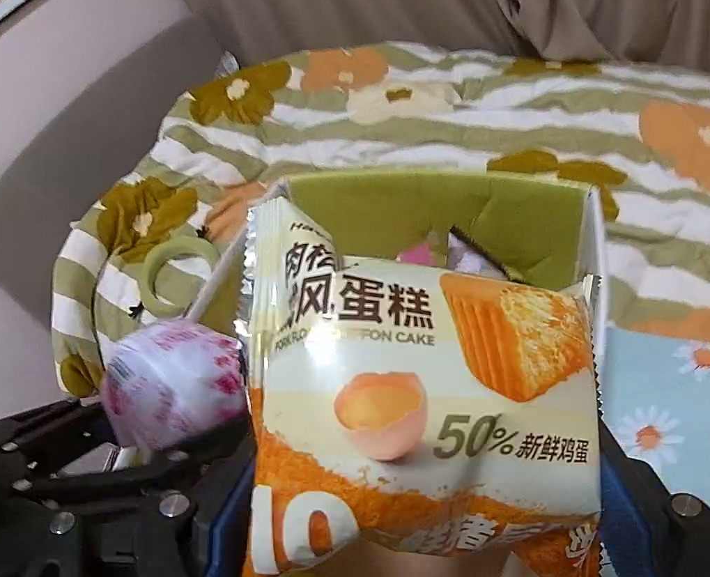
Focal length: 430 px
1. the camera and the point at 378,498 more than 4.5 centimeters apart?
yes
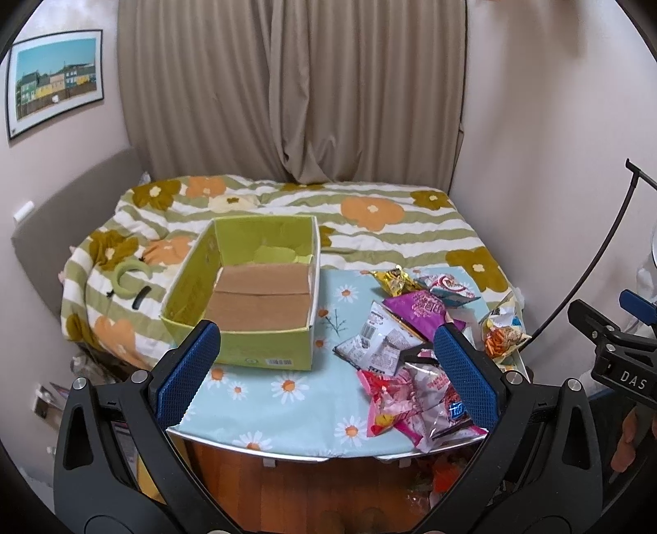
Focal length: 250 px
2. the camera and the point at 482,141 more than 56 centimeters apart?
yes
